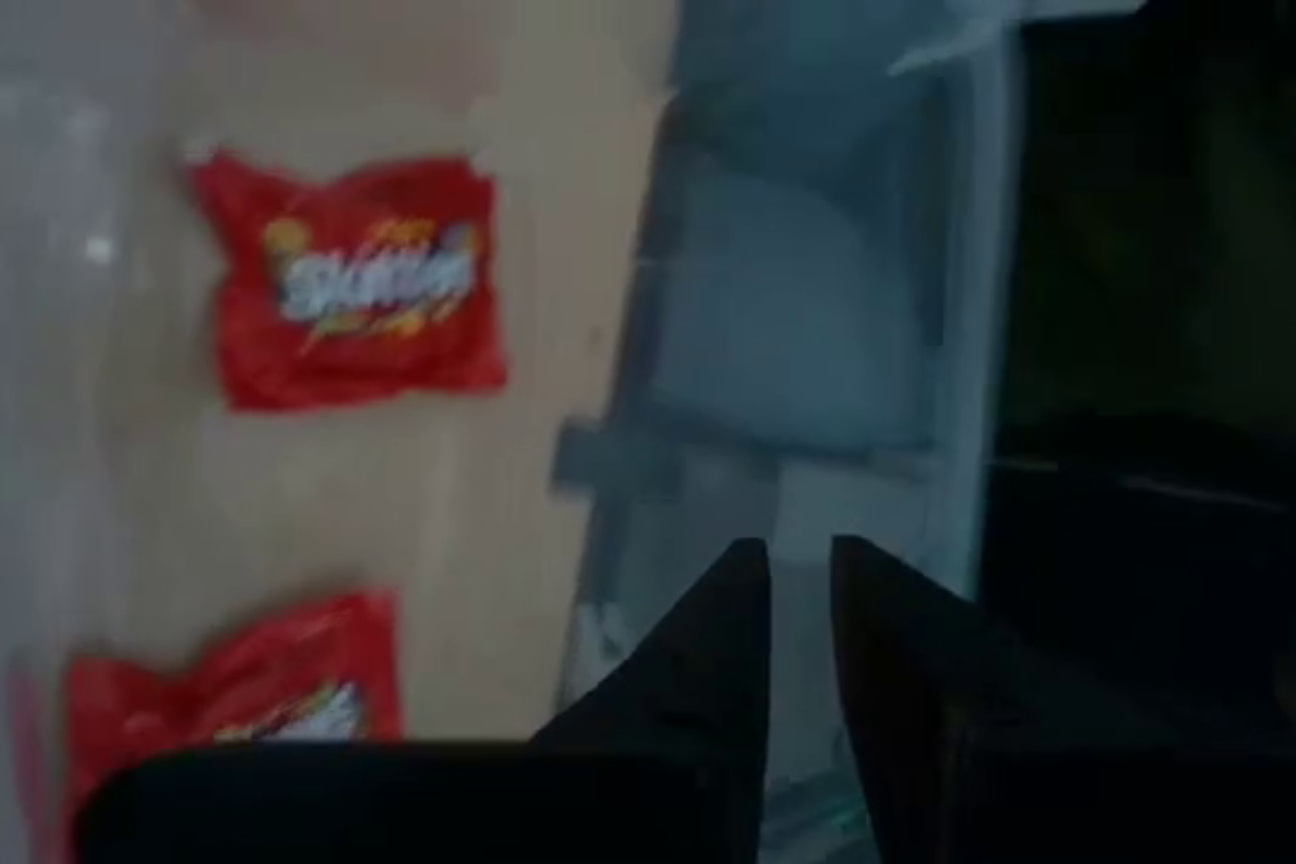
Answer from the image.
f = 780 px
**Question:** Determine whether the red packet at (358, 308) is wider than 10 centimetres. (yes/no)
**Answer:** No

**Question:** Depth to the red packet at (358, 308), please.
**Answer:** 20.8 centimetres

